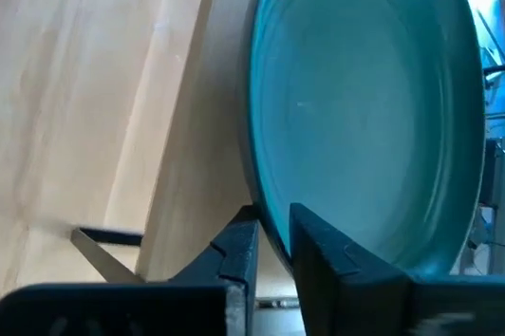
Please give the three-axis offset from the jaws to the teal plate seen at (366, 112). Measure in inches. Use a full sentence.
Answer: My fingers reach the teal plate seen at (366, 112) once I move 2.2 inches to the right, 1.0 inches up and 2.8 inches forward.
